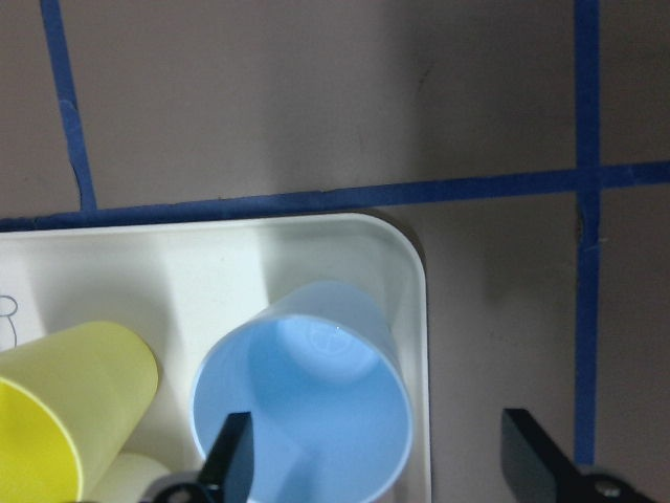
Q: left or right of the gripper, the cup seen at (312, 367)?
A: Left.
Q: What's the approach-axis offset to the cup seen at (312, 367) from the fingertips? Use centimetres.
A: Roughly 8.5 cm.
